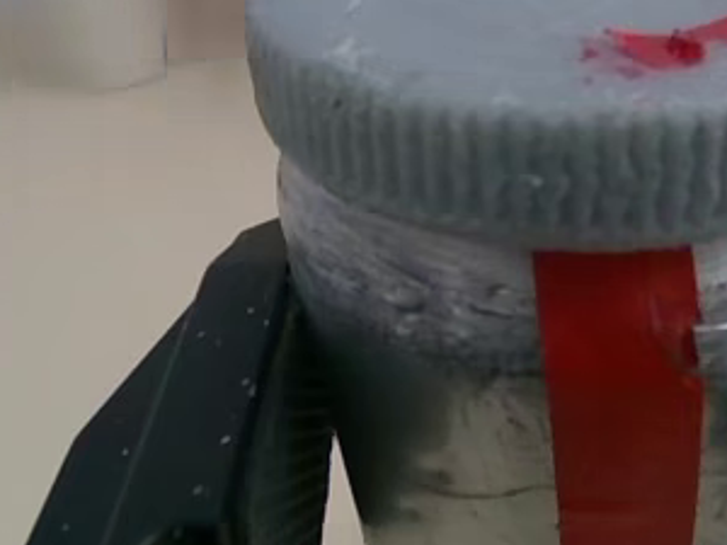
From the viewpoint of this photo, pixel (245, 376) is 2.7 inches away.
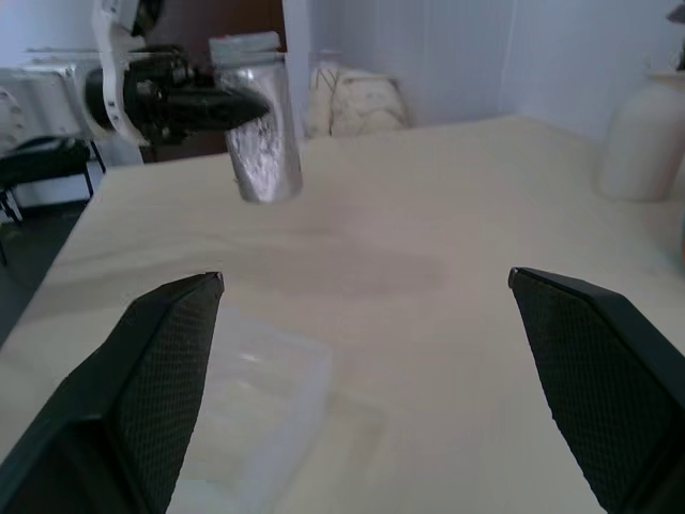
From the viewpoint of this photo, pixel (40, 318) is 14.4 inches away.
